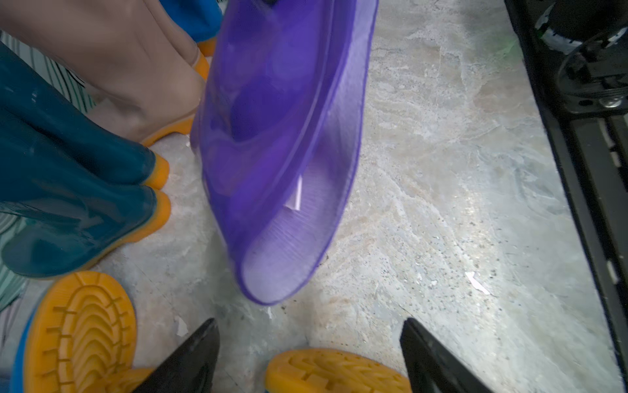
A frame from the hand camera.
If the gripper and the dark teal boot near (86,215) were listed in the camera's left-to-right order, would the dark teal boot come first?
yes
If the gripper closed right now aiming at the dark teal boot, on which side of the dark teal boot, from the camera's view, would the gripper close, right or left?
right
